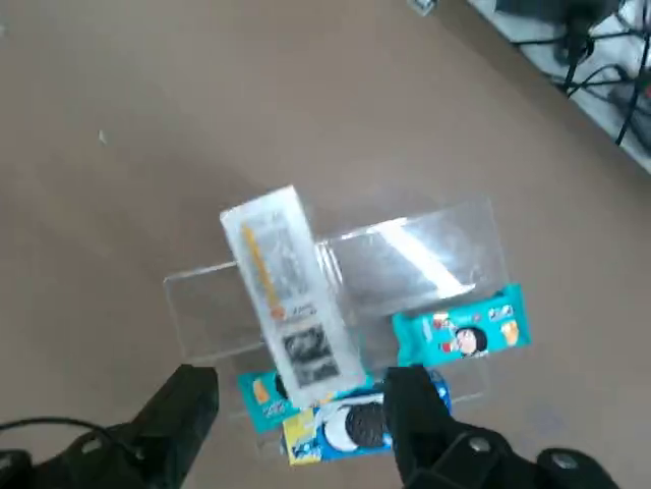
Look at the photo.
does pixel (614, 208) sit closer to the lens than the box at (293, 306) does No.
